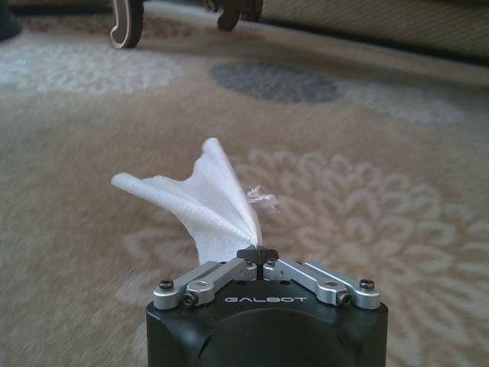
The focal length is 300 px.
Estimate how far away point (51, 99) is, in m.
0.540
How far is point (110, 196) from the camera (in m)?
0.341
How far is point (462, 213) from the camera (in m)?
0.396
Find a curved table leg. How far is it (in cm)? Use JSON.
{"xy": [126, 32], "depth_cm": 88.6}
